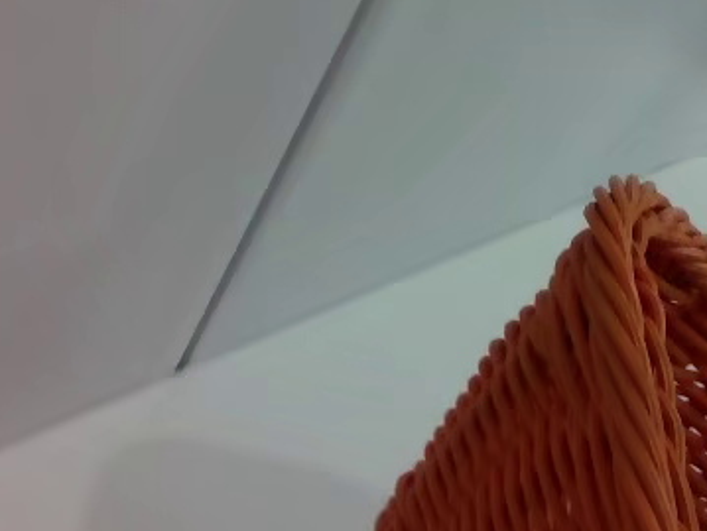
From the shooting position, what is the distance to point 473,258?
575mm

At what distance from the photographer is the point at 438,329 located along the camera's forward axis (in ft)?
1.71

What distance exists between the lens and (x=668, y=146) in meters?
0.72

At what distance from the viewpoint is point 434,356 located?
504 mm

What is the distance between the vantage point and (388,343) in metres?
0.50

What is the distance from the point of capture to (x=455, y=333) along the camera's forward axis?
20.63 inches
